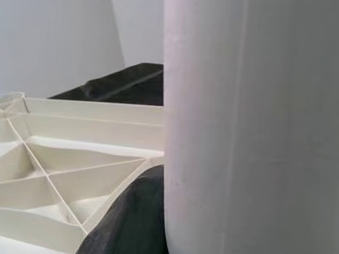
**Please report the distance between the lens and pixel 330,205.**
4.9 centimetres

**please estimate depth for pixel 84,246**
6.3 centimetres

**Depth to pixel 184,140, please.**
5.5 centimetres

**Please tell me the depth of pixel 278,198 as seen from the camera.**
4.9 centimetres

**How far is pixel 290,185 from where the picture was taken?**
4.9 centimetres

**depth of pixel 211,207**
5.4 centimetres

